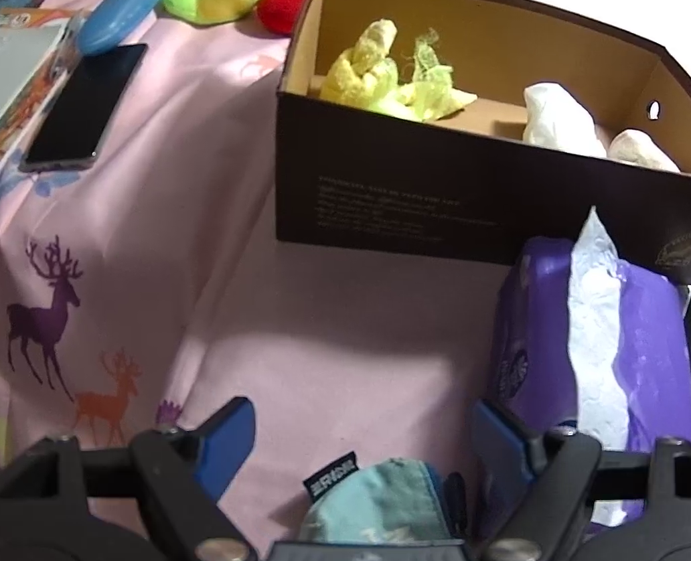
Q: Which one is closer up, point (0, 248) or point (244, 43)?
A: point (0, 248)
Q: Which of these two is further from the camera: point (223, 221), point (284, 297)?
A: point (223, 221)
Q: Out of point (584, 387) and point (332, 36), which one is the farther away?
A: point (332, 36)
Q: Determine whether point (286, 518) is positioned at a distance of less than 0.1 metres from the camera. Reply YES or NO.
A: NO
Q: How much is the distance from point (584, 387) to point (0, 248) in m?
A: 0.394
